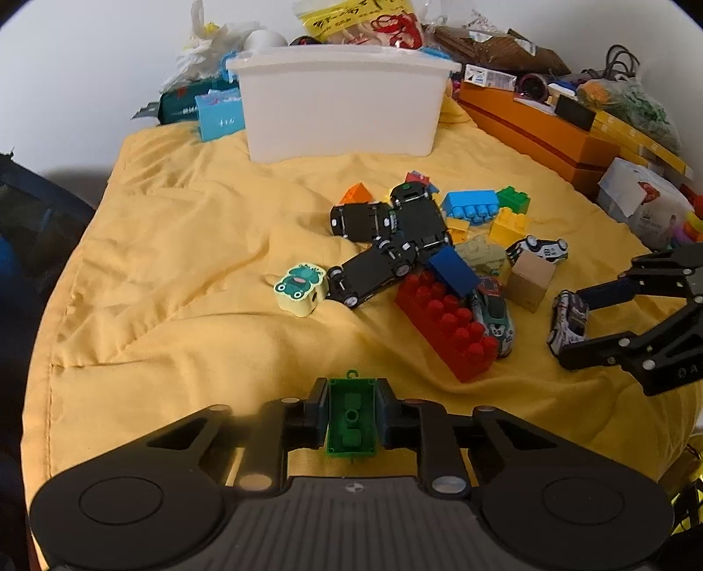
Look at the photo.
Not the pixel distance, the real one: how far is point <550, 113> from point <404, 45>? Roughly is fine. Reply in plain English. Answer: The 3D distance between point <550, 113> and point <404, 45> comes to 35 cm.
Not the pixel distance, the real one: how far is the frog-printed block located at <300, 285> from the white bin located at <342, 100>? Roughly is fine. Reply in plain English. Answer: The 3D distance between the frog-printed block located at <300, 285> and the white bin located at <342, 100> comes to 26 cm.
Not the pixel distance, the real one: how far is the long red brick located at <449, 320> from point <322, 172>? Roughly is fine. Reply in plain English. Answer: The 3D distance between the long red brick located at <449, 320> and point <322, 172> comes to 24 cm.
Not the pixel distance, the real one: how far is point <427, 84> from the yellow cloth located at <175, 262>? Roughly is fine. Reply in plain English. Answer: The 3D distance between point <427, 84> and the yellow cloth located at <175, 262> comes to 34 cm.
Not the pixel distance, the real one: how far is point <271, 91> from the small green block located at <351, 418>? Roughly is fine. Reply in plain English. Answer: The 3D distance between point <271, 91> and the small green block located at <351, 418> comes to 34 cm.
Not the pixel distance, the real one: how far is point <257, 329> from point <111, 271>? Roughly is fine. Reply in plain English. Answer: The 3D distance between point <257, 329> and point <111, 271> comes to 16 cm.
